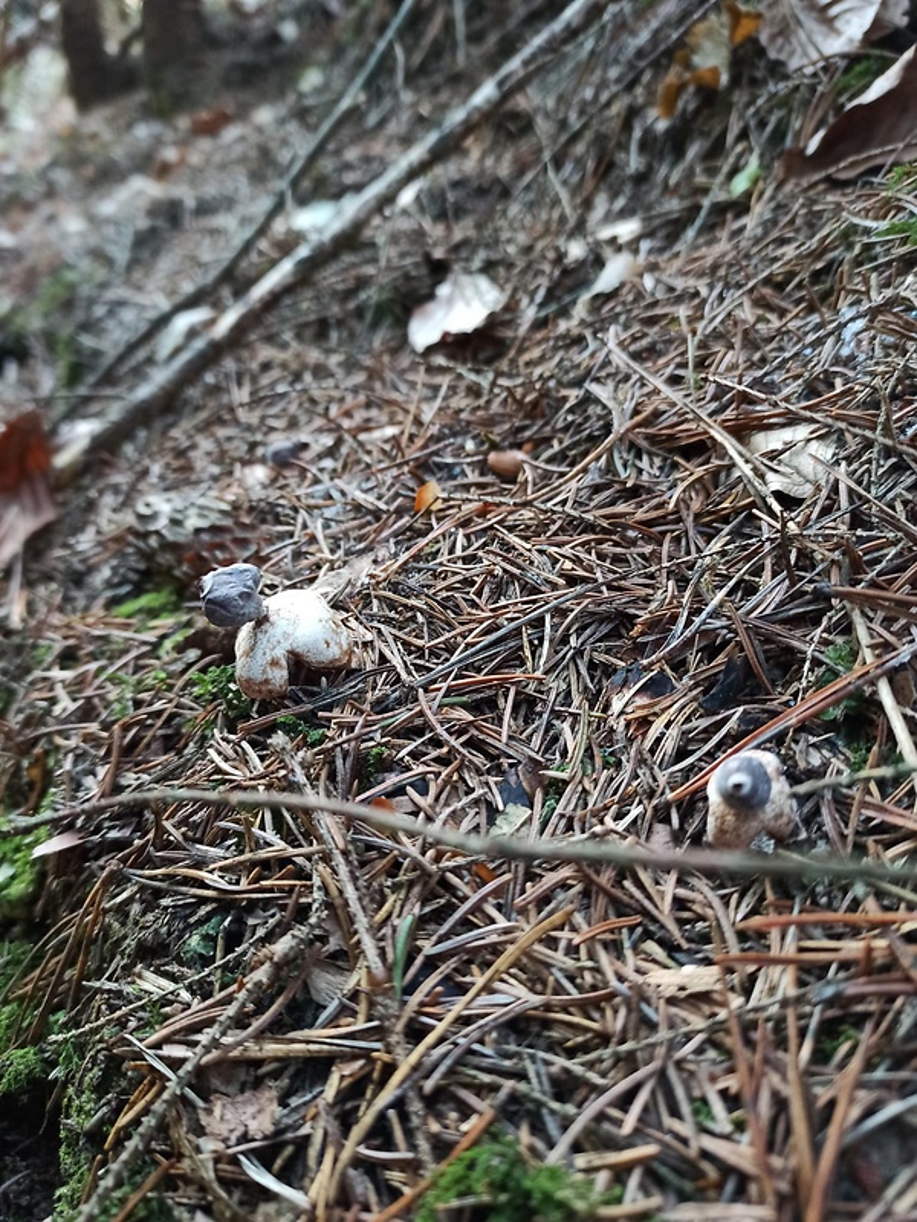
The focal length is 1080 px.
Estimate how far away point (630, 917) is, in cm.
18.0
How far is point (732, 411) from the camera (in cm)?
24.2
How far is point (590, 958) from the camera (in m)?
0.177
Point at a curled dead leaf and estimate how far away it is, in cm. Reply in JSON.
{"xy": [454, 309], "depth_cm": 33.6}
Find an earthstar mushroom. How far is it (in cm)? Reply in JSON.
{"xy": [274, 630], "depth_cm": 21.5}
